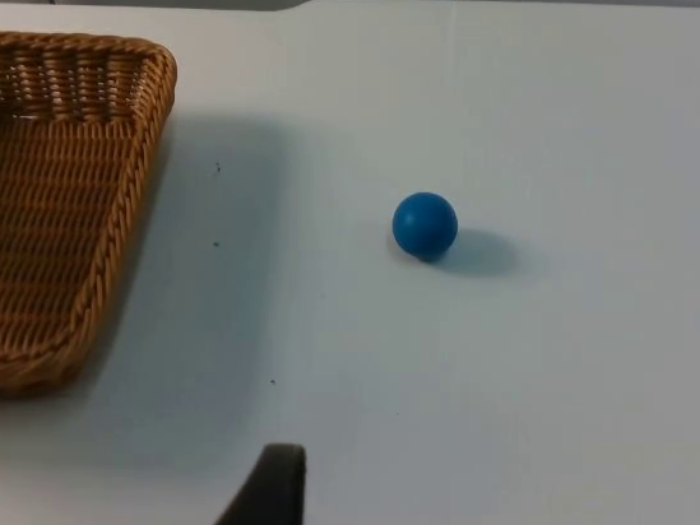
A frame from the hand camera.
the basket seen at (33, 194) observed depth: 20.8 inches
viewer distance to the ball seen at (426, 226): 19.0 inches
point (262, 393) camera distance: 17.2 inches
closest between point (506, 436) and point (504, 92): point (506, 436)
